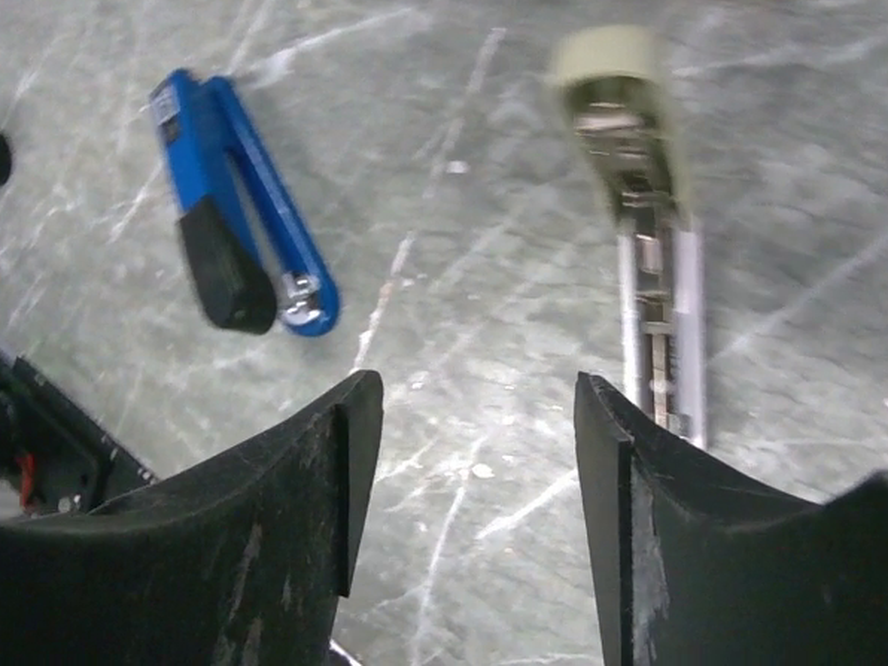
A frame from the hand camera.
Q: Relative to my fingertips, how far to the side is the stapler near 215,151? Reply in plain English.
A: To line the gripper up with the stapler near 215,151, it needs to move 13.7 centimeters to the left.
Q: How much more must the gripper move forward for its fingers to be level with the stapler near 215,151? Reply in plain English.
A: The fingertips would draw level with the stapler near 215,151 after a forward move of 18.1 centimeters.
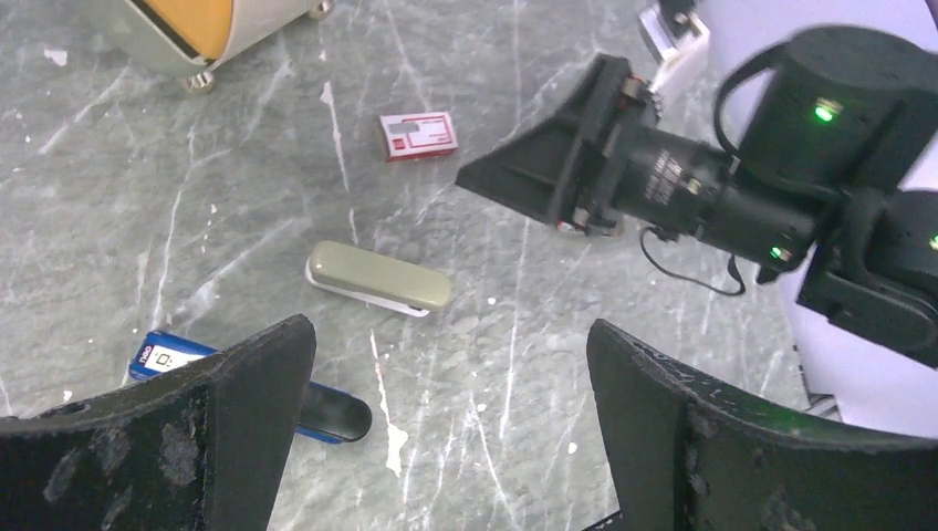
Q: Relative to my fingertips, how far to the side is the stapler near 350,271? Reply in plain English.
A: To line the gripper up with the stapler near 350,271, it needs to move 7.9 centimeters to the left.
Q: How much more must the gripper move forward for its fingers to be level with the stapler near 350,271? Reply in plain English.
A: The fingertips would draw level with the stapler near 350,271 after a forward move of 13.1 centimeters.
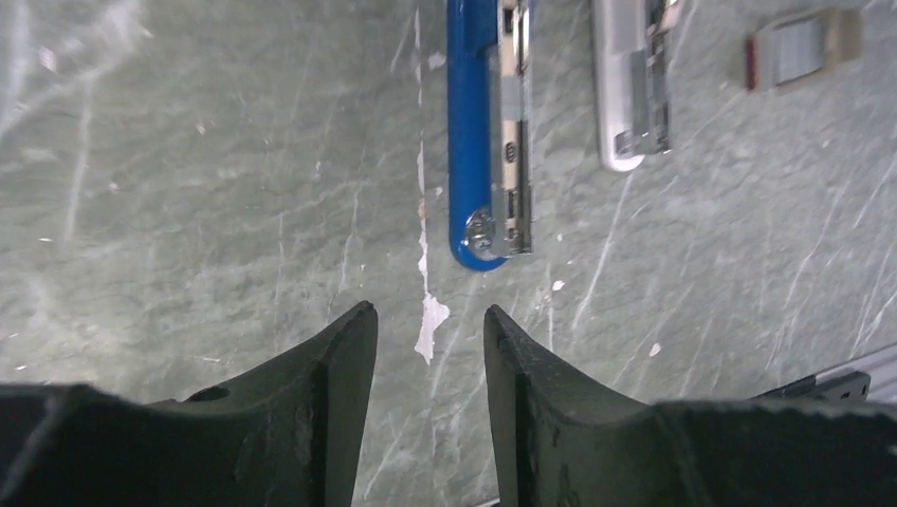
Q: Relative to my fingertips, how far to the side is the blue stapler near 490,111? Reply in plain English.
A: To line the gripper up with the blue stapler near 490,111, it needs to move 2.4 centimeters to the right.
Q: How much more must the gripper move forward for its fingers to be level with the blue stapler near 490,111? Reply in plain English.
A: The fingertips would draw level with the blue stapler near 490,111 after a forward move of 10.0 centimeters.
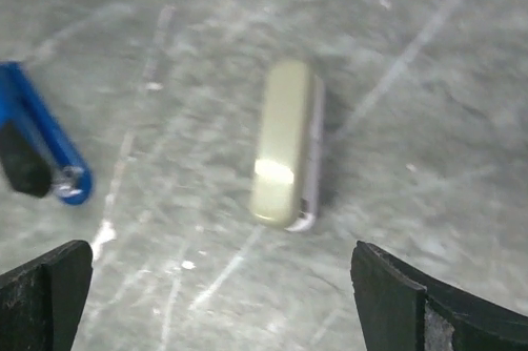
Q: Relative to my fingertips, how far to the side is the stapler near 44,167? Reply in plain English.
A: To line the gripper up with the stapler near 44,167, it needs to move 14.0 centimeters to the left.
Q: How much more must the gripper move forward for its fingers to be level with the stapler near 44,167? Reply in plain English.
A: The fingertips would draw level with the stapler near 44,167 after a forward move of 15.4 centimeters.
